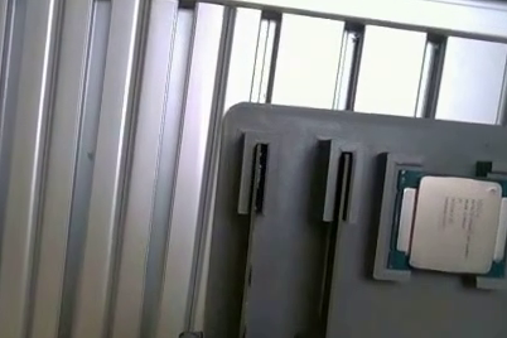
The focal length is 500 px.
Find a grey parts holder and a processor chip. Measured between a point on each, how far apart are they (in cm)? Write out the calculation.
Grey parts holder: pixel (303, 204), depth: about 23.4 cm
Processor chip: pixel (457, 211), depth: about 22.0 cm
Offset in the image plane: about 6.6 cm
Depth offset = 23.4 - 22.0 = 1.4 cm
Straight-line distance = sqrt(offset in the image plane^2 + depth offset^2) = sqrt(6.6^2 + 1.4^2) = 6.7 cm
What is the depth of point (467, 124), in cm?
23.3
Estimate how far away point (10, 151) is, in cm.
24.4
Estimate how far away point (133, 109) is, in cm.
24.3
